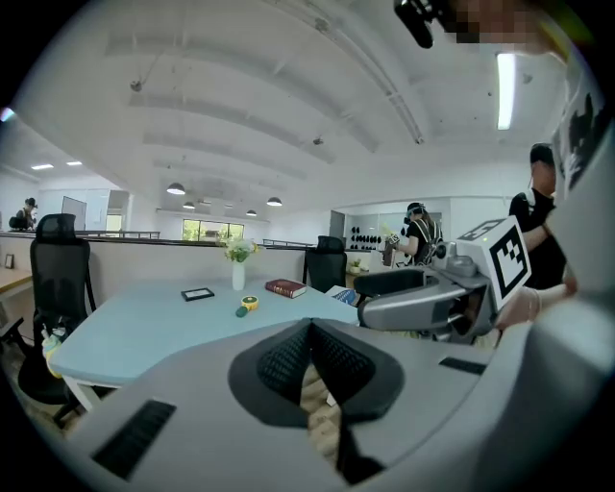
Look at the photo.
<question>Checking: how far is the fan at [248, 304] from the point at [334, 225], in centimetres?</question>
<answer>Around 491 cm.</answer>
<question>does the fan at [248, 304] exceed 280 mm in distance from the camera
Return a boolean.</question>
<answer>True</answer>
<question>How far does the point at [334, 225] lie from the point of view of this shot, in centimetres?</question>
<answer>Around 522 cm.</answer>
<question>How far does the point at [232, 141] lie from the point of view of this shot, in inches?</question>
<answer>Around 129 in.</answer>
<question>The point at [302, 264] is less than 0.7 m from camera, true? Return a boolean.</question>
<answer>False</answer>
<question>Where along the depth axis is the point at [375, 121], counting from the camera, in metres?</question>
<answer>Around 2.27 m.</answer>
